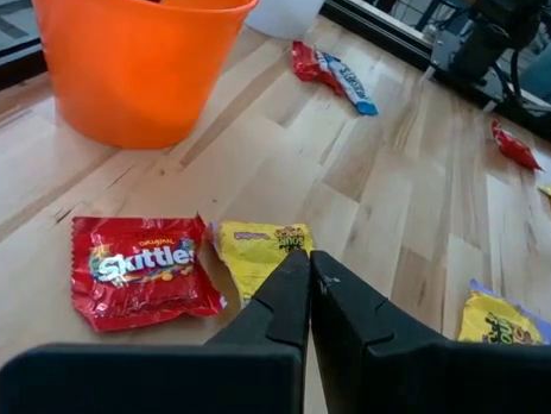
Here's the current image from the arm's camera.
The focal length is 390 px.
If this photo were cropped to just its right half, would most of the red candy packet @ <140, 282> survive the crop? no
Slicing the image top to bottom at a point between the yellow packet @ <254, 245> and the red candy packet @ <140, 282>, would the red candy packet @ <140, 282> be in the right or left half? left
